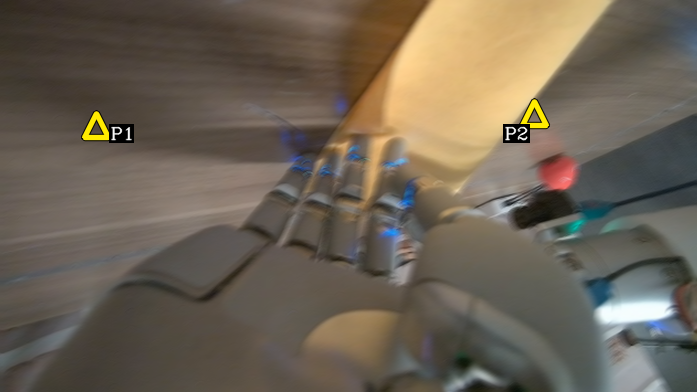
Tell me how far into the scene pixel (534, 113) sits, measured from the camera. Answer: approx. 256 mm
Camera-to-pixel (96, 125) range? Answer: approx. 110 mm
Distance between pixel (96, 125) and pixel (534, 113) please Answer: approx. 340 mm
